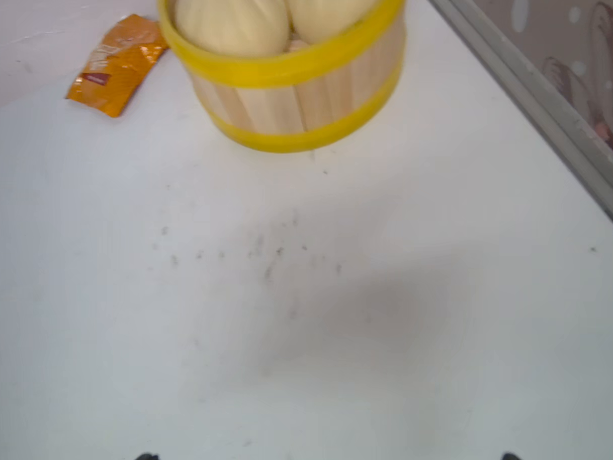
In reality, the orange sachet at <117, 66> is 0.051 m wide.
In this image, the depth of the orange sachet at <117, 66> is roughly 0.285 m.
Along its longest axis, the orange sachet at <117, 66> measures 0.098 m.
